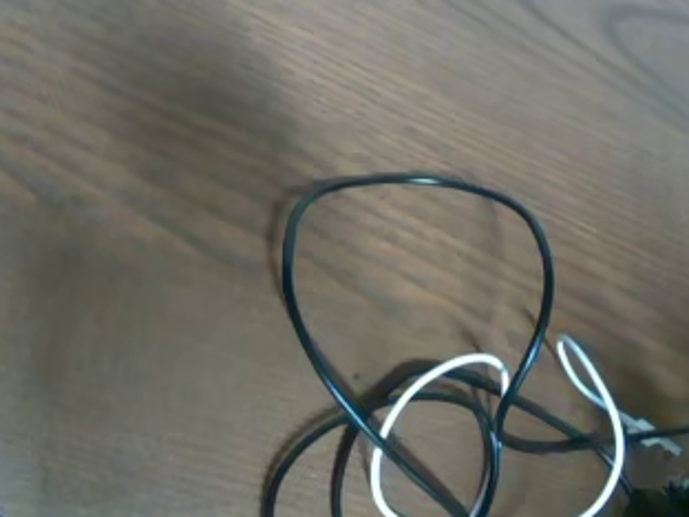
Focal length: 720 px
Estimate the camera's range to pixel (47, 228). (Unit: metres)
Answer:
0.299 metres.
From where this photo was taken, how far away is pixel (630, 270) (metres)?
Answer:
0.432 metres.
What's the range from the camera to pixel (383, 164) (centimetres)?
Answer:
37.9 centimetres.
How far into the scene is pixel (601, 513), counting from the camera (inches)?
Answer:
14.8 inches.
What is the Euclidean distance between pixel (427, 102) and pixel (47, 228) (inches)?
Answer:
8.4 inches.
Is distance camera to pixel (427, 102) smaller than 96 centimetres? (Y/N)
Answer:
Y.
